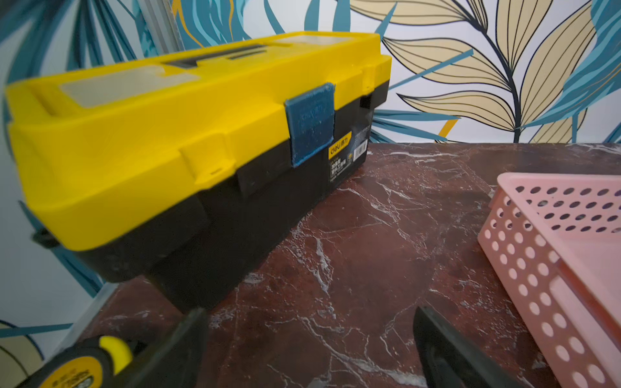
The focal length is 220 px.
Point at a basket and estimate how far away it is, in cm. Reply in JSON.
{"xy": [550, 232], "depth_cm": 16.1}
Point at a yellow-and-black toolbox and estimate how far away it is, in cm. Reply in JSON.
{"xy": [178, 155], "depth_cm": 12.1}
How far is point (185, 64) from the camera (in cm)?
19.4
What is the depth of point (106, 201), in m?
0.10
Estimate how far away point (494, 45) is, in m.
0.37
